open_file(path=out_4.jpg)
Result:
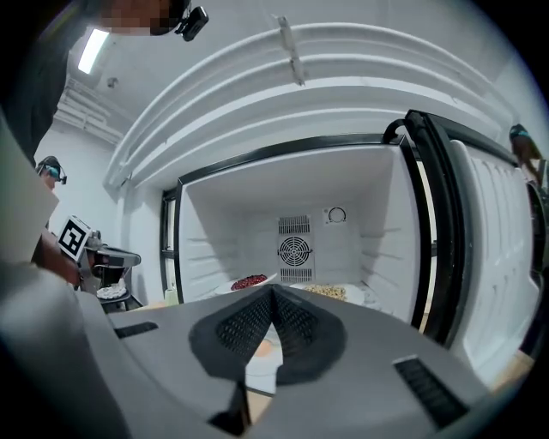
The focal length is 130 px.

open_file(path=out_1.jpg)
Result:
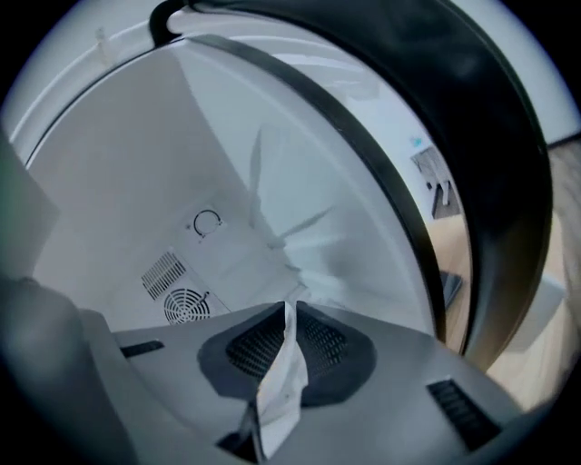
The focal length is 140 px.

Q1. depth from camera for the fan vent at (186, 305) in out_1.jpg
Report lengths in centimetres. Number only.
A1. 17.7

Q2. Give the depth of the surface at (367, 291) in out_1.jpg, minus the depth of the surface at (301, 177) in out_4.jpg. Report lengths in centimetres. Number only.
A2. -13.8

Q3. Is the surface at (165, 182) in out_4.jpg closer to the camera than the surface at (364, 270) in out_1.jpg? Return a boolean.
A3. False

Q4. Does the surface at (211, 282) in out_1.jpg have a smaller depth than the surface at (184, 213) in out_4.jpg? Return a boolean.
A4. True

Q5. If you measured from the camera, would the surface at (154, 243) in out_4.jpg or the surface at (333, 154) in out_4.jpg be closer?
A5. surface at (333, 154) in out_4.jpg

